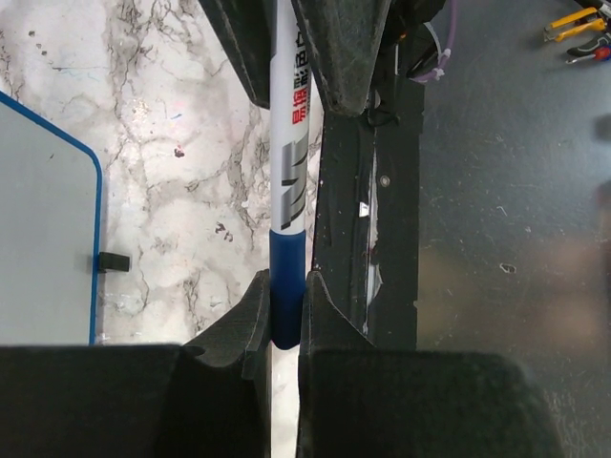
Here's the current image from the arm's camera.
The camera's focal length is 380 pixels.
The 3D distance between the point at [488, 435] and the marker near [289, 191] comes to 8.0 cm.
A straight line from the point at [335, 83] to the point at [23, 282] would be 23.2 cm long.
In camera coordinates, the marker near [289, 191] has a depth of 10.1 cm.
